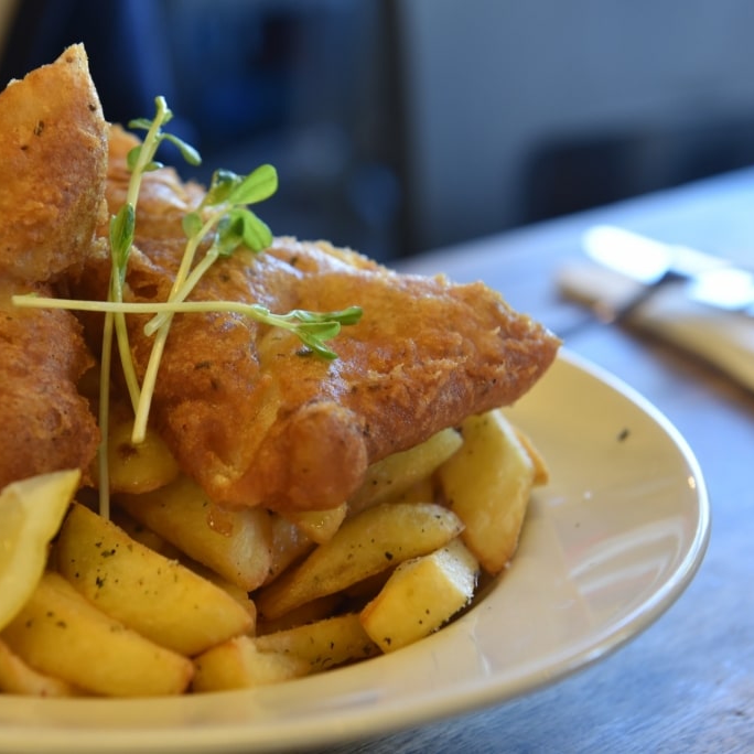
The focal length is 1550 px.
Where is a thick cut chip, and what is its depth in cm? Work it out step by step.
Location: (363, 552)
Edges: (256, 602), (449, 509)
Size in pixels = √((449 − 256)² + (602 − 509)²) = 214 px
Actual size ≈ 5.7 cm
Depth = focal length × actual size / size in pixels = 1550 × 5.7 / 214 = 41.3 cm
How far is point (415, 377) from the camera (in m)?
0.407
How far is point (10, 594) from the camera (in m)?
0.348
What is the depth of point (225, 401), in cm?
39.7
